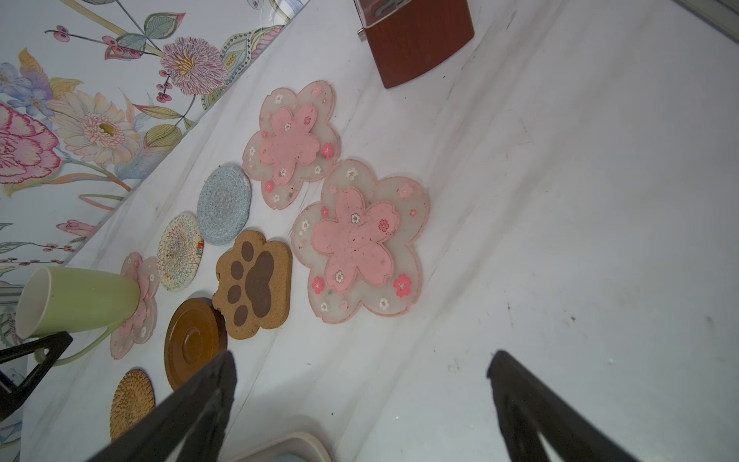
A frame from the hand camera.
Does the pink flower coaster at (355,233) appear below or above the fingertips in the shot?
Above.

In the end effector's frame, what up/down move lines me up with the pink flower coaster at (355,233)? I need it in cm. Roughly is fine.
Down: 4 cm.

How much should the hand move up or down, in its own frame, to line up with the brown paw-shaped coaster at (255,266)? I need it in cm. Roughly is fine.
Down: 10 cm.

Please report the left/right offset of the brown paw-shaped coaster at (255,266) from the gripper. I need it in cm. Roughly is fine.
Left: 12 cm.

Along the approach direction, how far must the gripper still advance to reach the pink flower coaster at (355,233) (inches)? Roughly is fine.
6 in.

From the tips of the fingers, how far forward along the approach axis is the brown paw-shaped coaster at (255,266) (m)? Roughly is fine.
0.19 m.

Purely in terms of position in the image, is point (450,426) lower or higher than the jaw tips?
Lower.

